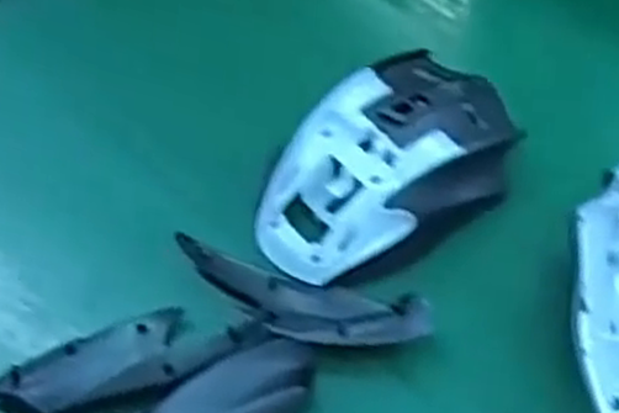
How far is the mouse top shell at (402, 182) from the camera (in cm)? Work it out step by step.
Edges: (258, 250), (494, 87)
Real size ≈ 11.2 cm
Size in the image = sqrt((494 - 258)^2 + (250 - 87)^2) = 287 px
Focal length ≈ 930 px
Distance from the camera = focal length * real size / size in the image = 930 * 11.2 / 287 = 36.3 cm
